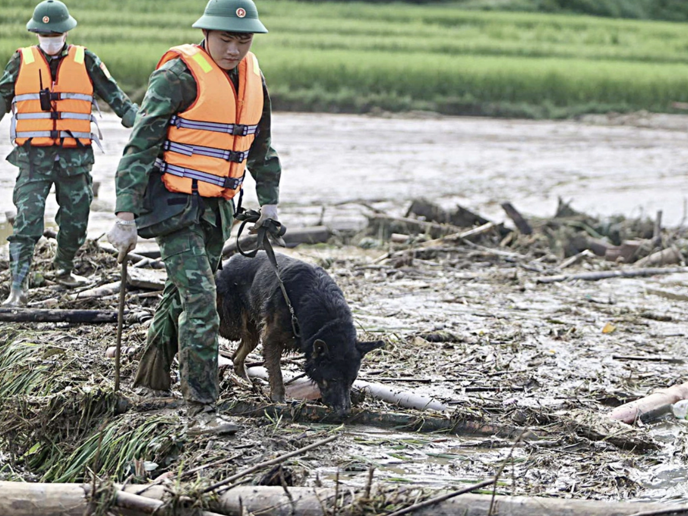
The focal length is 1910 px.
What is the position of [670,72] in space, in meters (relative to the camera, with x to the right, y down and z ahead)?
(11.42, -6.50, 66.65)

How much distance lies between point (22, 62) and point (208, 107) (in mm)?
5353

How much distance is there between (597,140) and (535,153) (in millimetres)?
6827

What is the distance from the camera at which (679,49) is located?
7859cm

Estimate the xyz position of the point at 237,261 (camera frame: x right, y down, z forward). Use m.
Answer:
(-0.68, 0.02, 12.08)

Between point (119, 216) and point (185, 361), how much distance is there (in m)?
0.93

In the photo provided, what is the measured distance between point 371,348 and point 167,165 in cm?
167

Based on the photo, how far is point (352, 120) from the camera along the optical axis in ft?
164

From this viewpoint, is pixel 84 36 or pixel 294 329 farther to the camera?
pixel 84 36

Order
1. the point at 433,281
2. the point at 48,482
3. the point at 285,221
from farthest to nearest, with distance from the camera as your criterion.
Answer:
the point at 285,221, the point at 433,281, the point at 48,482

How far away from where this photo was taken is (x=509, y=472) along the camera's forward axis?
9.54m

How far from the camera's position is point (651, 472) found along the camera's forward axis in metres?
9.88

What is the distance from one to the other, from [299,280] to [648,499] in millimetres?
2822

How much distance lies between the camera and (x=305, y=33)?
7168cm

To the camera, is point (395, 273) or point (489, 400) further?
point (395, 273)

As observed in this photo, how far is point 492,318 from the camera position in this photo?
16.7m

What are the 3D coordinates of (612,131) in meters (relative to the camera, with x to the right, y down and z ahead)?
(7.57, -3.56, 53.73)

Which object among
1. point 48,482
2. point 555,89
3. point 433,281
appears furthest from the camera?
point 555,89

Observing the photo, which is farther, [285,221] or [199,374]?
[285,221]

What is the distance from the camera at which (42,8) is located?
48.2 ft

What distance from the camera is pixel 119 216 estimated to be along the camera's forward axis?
32.1 feet

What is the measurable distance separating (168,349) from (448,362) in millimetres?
3103

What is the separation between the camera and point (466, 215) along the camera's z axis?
24.6 meters
